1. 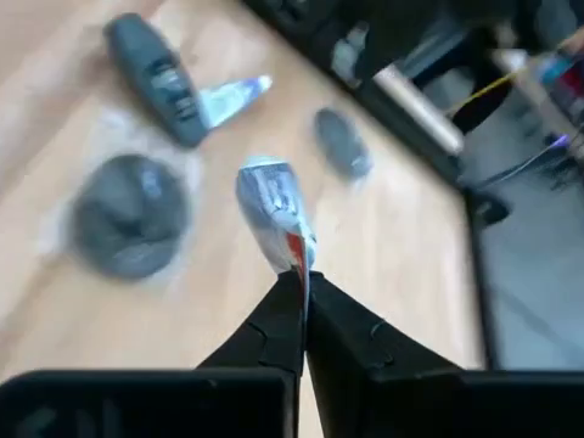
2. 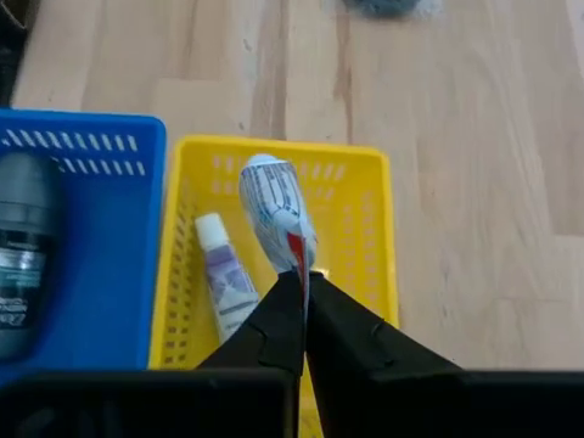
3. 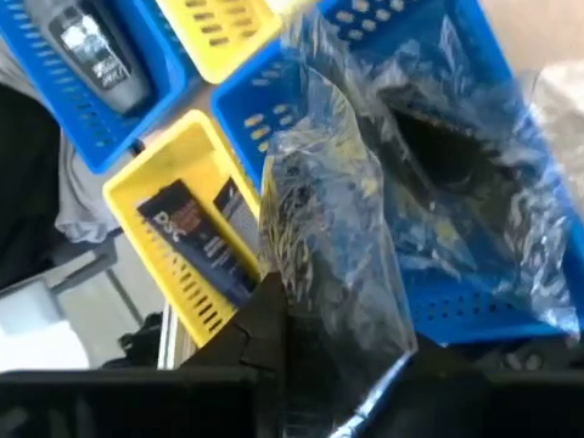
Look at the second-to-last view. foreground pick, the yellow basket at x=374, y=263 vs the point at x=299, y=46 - The yellow basket at x=374, y=263.
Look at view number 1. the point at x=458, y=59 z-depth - 2.4 metres.
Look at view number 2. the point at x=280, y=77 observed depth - 0.3 metres.
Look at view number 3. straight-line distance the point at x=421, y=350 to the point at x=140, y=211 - 0.2 metres.
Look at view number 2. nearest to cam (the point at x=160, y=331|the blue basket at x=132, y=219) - The point at x=160, y=331.
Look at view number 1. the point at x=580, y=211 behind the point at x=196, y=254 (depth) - 4.9 metres.
